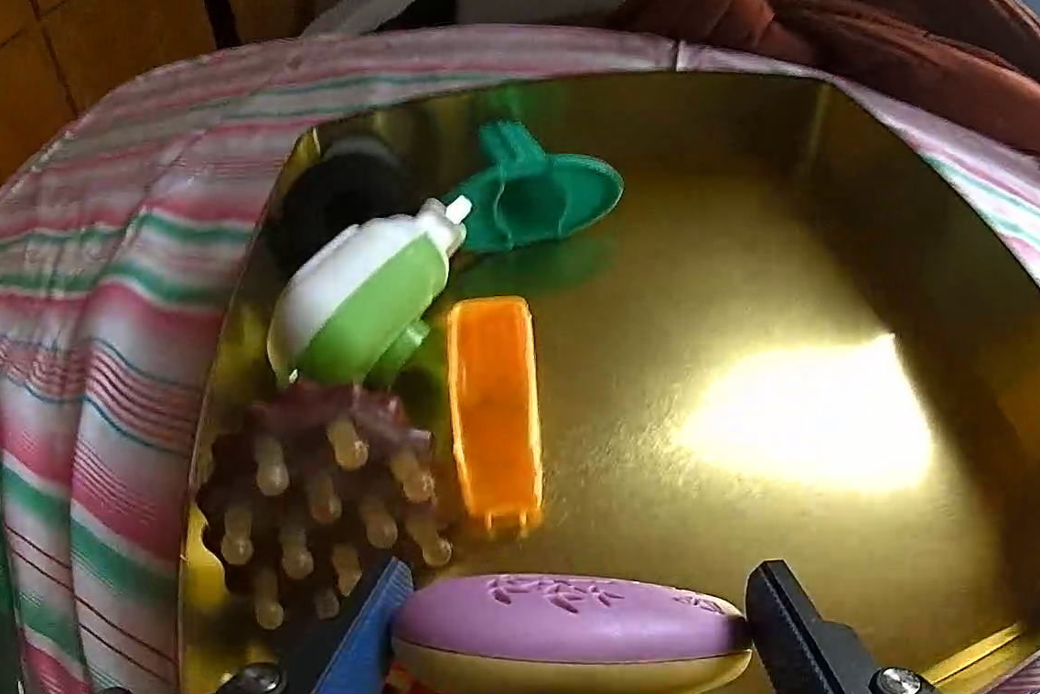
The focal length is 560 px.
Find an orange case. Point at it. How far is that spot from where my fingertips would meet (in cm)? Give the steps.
Where the fingertips would meet: at (575, 559), depth ≈ 13.1 cm
Orange case: at (492, 349), depth ≈ 16.7 cm
Ahead = object depth - fingertip depth = 16.7 - 13.1 = 3.6 cm
Right of the fingertips ≈ -2.5 cm
Down from the fingertips ≈ -5.4 cm
Distance = √(ahead² + right² + down²) = √(3.6² + (-2.5)² + (-5.4)²) = 7.0 cm
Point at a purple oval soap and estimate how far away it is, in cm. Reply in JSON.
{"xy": [513, 618], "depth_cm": 9.2}
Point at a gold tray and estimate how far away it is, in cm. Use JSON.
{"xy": [798, 357], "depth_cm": 20.4}
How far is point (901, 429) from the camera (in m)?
0.186
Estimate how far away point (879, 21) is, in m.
0.368
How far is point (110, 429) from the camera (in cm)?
17.9
